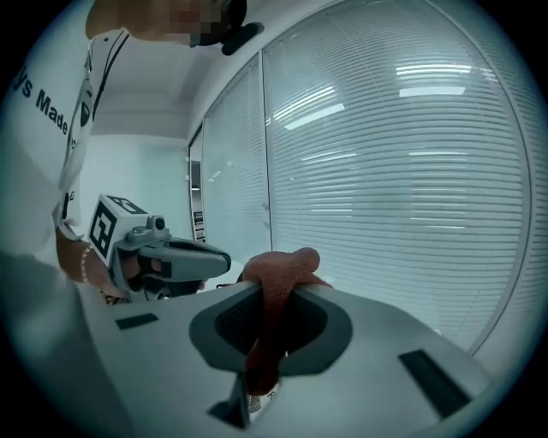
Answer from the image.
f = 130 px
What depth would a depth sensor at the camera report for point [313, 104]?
Around 44.6cm

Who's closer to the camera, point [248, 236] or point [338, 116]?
Point [338, 116]

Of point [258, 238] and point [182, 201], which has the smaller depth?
Point [258, 238]

